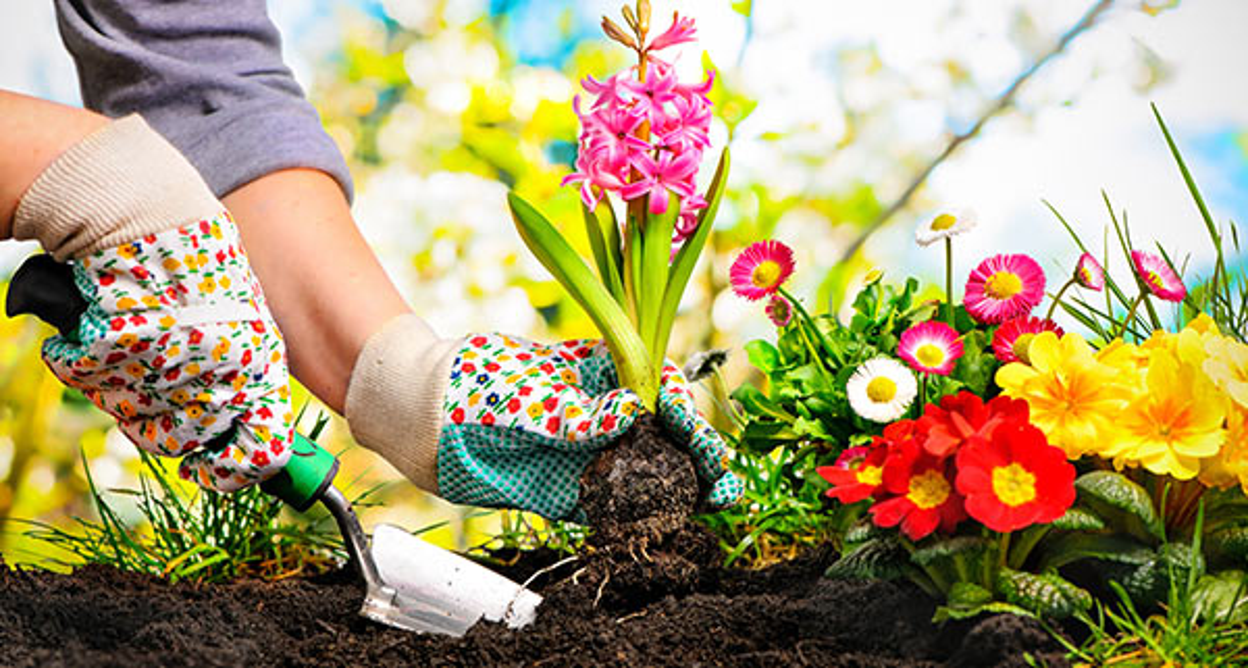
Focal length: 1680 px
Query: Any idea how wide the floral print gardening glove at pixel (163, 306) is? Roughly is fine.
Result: 0.11 m
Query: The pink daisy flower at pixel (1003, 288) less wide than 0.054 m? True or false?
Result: true
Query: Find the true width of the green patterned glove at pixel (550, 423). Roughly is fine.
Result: 0.09 m
